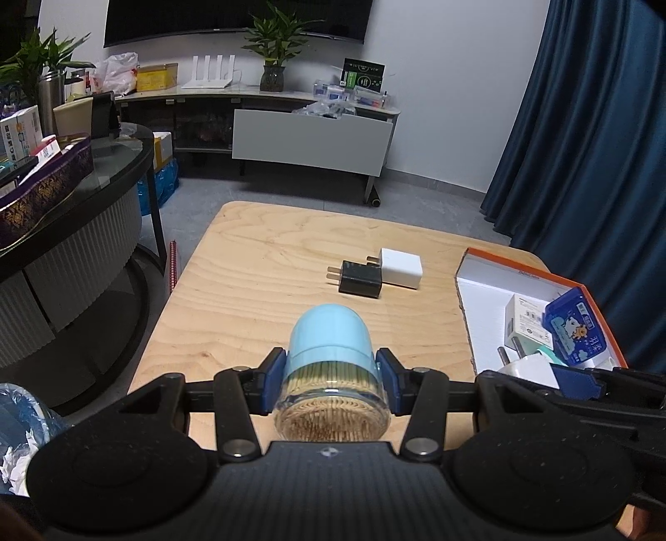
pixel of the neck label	no neck label in view
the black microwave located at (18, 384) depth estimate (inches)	can't see any black microwave
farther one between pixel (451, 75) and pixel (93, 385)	pixel (451, 75)
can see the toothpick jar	true
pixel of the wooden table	(258, 291)
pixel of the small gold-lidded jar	not found
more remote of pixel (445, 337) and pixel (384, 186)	pixel (384, 186)
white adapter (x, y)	(401, 269)
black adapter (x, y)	(360, 278)
